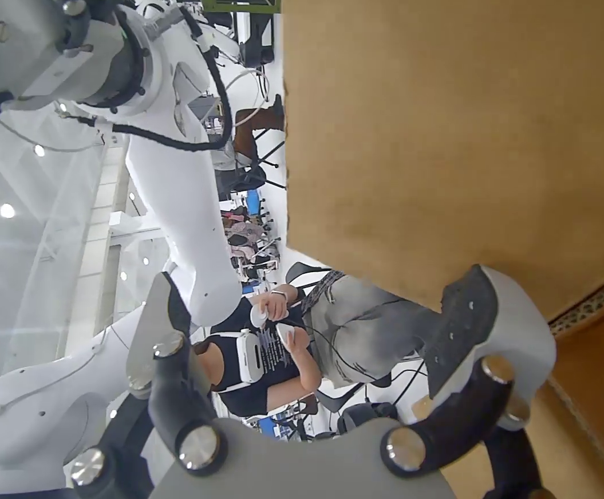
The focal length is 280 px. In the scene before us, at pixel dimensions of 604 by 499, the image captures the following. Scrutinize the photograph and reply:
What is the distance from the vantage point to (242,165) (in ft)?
10.377

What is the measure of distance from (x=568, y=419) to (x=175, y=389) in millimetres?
141

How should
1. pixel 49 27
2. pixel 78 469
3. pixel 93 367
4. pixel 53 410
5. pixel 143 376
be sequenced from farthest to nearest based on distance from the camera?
pixel 93 367
pixel 53 410
pixel 49 27
pixel 143 376
pixel 78 469

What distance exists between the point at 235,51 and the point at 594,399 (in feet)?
11.316

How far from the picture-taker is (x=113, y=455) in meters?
0.064

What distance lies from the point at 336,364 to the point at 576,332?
84.0cm

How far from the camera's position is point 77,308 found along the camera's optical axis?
4247 mm

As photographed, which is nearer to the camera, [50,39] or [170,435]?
[170,435]

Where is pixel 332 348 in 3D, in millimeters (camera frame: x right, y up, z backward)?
(96, -329, -883)

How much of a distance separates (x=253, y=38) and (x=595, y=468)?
3283 millimetres

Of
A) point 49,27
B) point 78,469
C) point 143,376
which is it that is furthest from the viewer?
point 49,27

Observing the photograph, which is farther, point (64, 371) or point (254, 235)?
point (254, 235)

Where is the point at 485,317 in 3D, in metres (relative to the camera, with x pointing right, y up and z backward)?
(0.054, -0.020, -0.075)

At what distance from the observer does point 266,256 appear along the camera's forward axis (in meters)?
4.142

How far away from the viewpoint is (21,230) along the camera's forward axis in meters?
3.796

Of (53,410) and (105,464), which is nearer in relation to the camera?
(105,464)

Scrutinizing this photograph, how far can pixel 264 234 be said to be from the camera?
4.116m

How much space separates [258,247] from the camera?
4.142m

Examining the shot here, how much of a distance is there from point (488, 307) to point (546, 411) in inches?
2.68

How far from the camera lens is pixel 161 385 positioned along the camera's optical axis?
0.073m

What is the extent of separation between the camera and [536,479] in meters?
0.059

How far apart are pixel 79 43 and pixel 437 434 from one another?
21.0cm

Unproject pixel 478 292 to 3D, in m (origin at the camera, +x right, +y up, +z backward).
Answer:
(0.056, -0.014, -0.083)
